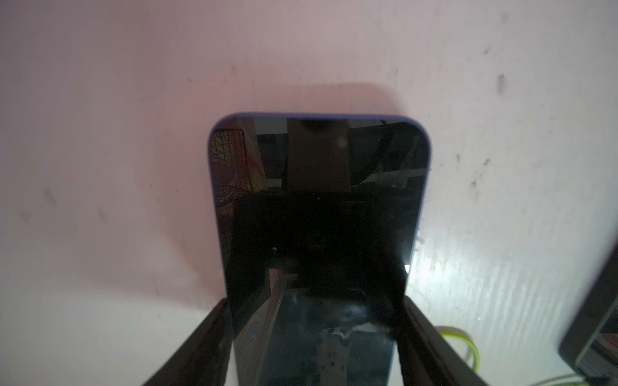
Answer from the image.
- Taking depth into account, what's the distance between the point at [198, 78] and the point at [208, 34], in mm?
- 12 millimetres.
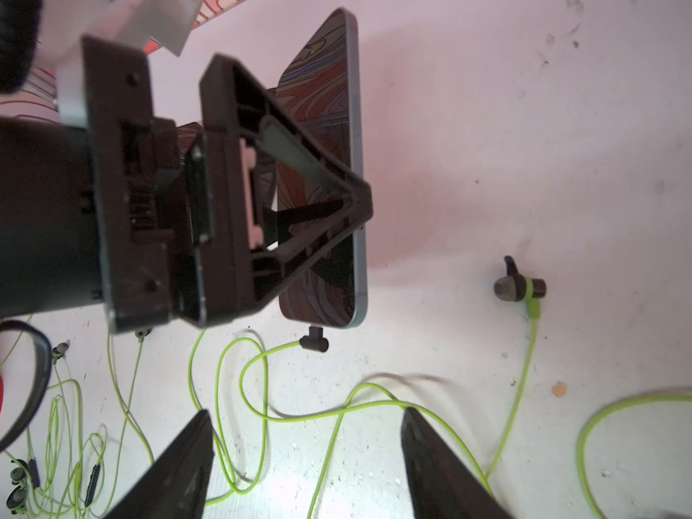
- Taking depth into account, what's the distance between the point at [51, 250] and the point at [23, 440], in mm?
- 514 millimetres.
